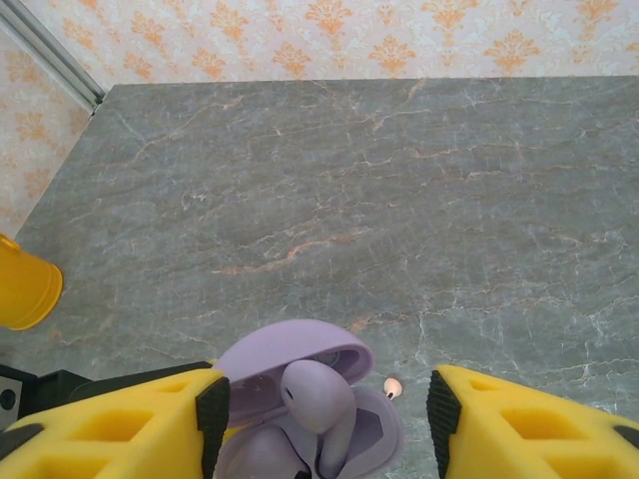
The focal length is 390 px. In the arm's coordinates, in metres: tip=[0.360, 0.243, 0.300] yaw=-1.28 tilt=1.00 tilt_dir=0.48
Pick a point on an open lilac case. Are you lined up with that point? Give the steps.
Open lilac case: at (290, 349)
Where the gripper would land if lowered vertically: (328, 385)
Gap right in the picture ≈ -0.008 m
Gap up in the picture ≈ 0.008 m
Picture right, in the arm's axes = (cos(yaw), sin(yaw)) = (cos(-1.28), sin(-1.28)) = (0.287, -0.958)
Picture up, in the arm's axes = (-sin(yaw), cos(yaw)) = (0.958, 0.287)
Move = gap right · picture right + gap up · picture up = -0.008 · (0.287, -0.958) + 0.008 · (0.958, 0.287) = (0.005, 0.010) m
Target = tip + move = (0.360, 0.243) + (0.005, 0.010) = (0.365, 0.253) m
Length of the move = √(0.005² + 0.010²) = 0.011 m
Lined up (within 0.02 m)? 0.011 < 0.02, so yes
